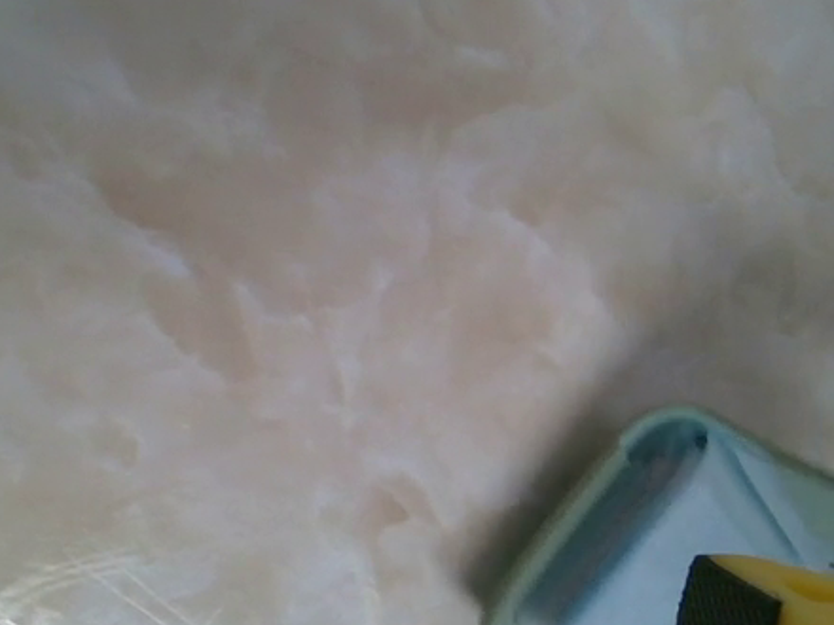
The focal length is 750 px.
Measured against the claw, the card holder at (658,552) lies right.
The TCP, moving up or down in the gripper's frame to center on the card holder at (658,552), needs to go 0.062 m down.
